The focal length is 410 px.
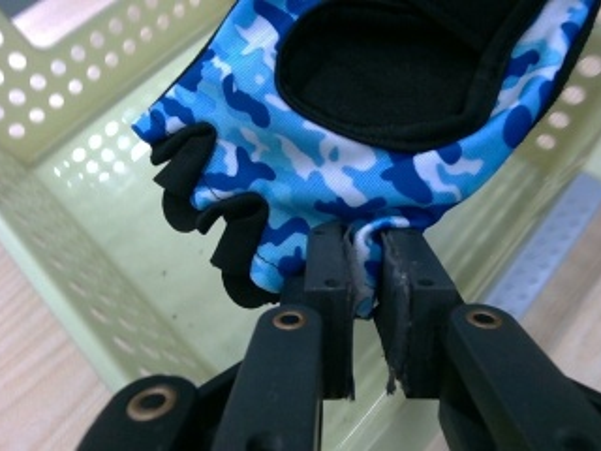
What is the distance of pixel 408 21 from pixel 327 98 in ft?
0.09

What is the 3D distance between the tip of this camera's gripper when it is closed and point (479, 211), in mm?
122

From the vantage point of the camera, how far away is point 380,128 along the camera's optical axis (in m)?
0.10

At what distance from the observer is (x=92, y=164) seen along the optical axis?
273mm

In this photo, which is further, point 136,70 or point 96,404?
point 136,70

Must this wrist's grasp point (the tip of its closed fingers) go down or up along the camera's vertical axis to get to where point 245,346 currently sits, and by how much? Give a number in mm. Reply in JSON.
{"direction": "down", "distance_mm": 52}

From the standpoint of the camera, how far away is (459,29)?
0.297 ft

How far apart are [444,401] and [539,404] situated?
2.6cm

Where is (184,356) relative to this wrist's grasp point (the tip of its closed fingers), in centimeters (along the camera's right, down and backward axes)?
(-6.9, 5.1, -7.3)

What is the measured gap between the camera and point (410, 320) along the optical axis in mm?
72

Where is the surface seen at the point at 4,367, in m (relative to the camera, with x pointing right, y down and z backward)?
(-0.153, 0.074, -0.222)

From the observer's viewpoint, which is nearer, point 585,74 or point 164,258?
point 585,74

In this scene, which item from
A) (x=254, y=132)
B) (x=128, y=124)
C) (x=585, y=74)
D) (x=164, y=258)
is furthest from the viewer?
(x=128, y=124)

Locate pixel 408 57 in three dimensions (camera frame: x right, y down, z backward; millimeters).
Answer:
(25, -39, -94)

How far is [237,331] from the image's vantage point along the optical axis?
206mm

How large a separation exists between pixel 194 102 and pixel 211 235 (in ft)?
0.46

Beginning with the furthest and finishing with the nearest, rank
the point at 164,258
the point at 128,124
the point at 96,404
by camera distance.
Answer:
the point at 128,124, the point at 164,258, the point at 96,404

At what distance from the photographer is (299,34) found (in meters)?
0.09

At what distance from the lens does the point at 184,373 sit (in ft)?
0.54

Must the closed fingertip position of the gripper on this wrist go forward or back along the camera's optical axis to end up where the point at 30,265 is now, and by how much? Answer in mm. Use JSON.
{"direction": "forward", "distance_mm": 34}

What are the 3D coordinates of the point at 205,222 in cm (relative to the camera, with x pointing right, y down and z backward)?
(-2.3, -0.1, -10.2)

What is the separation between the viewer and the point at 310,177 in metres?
0.09

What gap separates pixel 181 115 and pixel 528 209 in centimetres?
17.6

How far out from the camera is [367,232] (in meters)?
0.09

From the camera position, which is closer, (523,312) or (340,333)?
(340,333)

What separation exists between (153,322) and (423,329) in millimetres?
153

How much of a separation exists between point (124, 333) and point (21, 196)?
0.11 m
